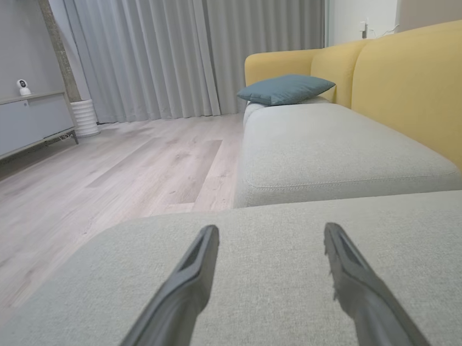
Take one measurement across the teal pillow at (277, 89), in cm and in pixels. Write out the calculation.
True size ≈ 64.2 cm
Opposite edges: (237, 93), (334, 85)
Size in the image = √((334 - 237)² + (93 - 85)²) = 97 px
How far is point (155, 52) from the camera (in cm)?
322.0
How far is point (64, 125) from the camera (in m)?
2.448
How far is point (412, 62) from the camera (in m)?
0.895
